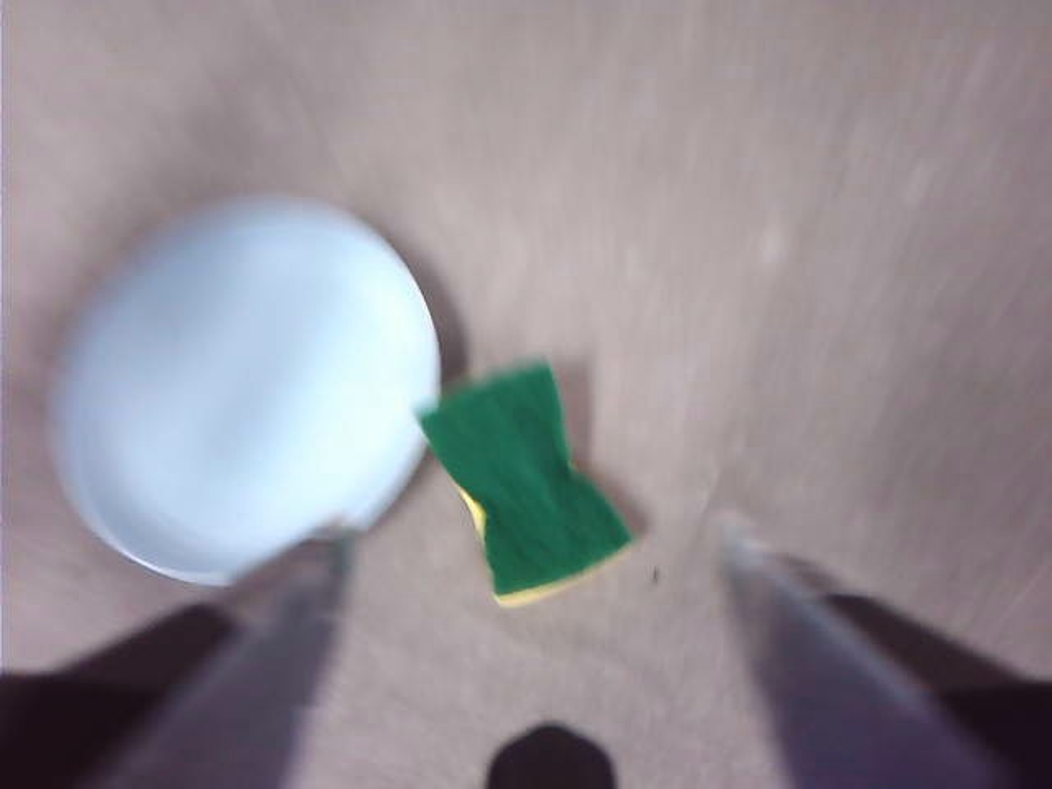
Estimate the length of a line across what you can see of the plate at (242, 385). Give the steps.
Physical size ≈ 21.9 cm
Edge pixels: (56, 465), (427, 308)
Size in the image = √((427 - 56)² + (465 - 308)²) = 403 px
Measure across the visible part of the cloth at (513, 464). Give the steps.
Physical size ≈ 9.7 cm
Edge pixels: (473, 383), (571, 580)
Size in the image = √((571 - 473)² + (580 - 383)²) = 220 px
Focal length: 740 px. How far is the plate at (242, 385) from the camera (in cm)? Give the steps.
Distance = focal length · physical size / size in the image = 740 · 21.9 / 403 = 40.2 cm
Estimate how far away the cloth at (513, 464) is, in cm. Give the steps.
Distance = focal length · physical size / size in the image = 740 · 9.7 / 220 = 32.6 cm
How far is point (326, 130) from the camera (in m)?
0.452
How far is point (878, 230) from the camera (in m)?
0.395
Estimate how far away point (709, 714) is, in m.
0.329
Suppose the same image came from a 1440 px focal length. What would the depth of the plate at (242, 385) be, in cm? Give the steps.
Distance = focal length · physical size / size in the image = 1440 · 21.9 / 403 = 78.3 cm
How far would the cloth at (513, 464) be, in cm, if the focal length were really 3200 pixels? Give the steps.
Distance = focal length · physical size / size in the image = 3200 · 9.7 / 220 = 141.1 cm
